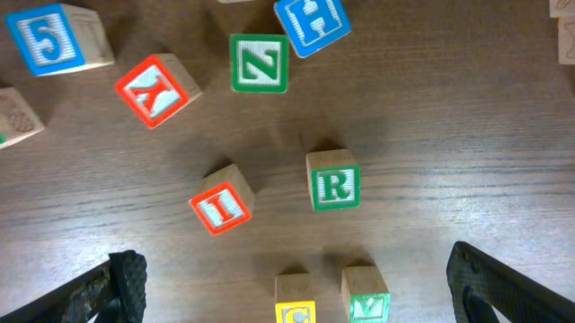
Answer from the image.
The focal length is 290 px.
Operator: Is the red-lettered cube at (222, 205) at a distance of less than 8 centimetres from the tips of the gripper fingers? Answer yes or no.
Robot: no
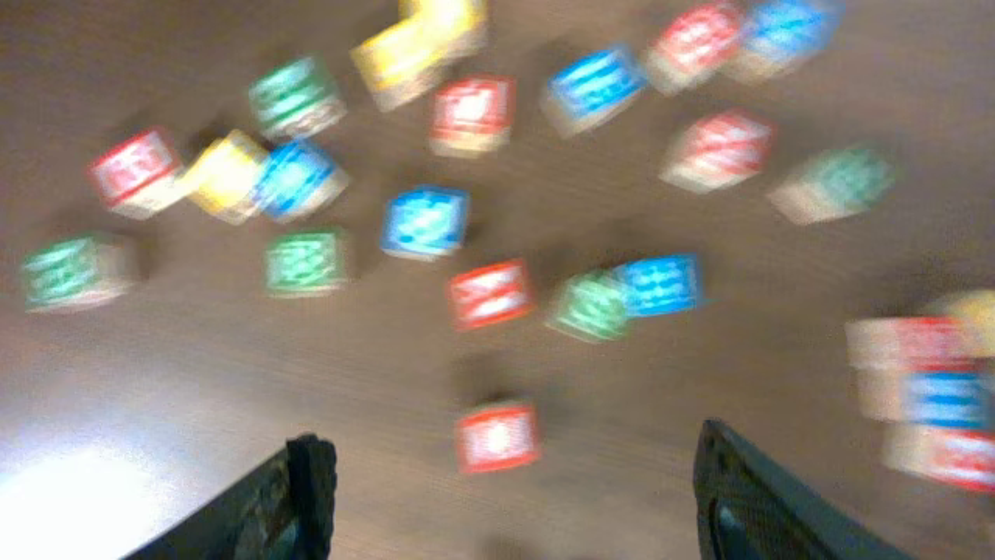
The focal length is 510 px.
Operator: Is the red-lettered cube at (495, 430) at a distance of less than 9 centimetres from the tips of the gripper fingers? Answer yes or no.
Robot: no
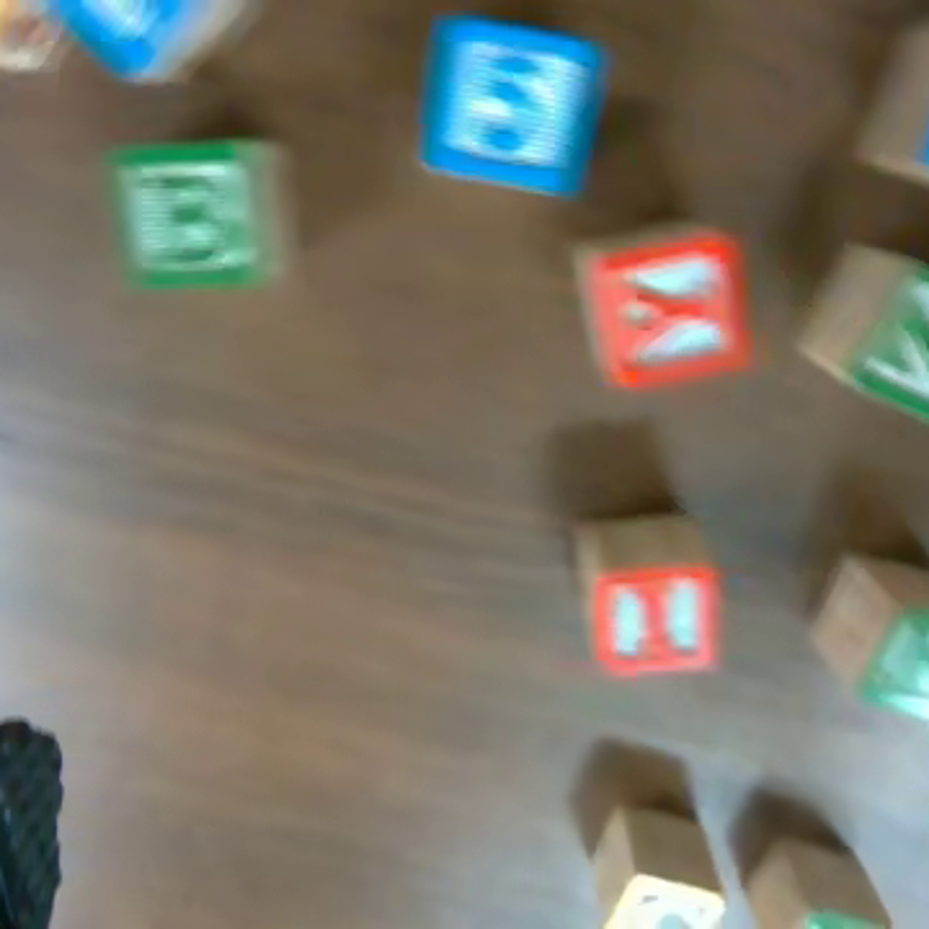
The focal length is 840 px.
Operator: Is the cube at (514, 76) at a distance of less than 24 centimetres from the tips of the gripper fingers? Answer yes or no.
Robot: yes
